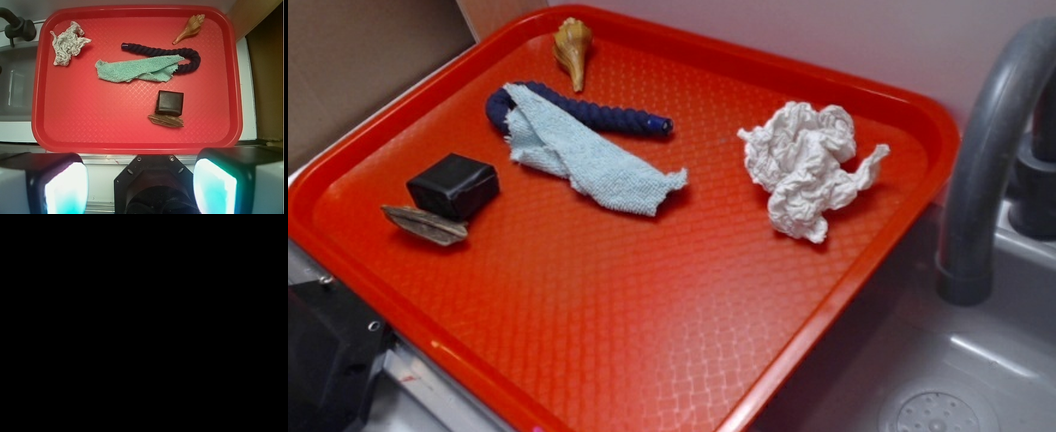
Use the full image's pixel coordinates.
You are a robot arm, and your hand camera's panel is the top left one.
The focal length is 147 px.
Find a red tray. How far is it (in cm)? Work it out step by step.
Pixel: (132, 129)
Endpoints: (34, 80), (239, 80)
Span in pixels = 239 - 34 = 205 px
True span ~ 42.7 cm
Distance from the camera = focal length * true span / span in pixels = 147 * 42.7 / 205 = 30.6 cm
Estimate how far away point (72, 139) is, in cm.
30.2
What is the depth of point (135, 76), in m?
0.305
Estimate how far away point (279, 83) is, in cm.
23.7
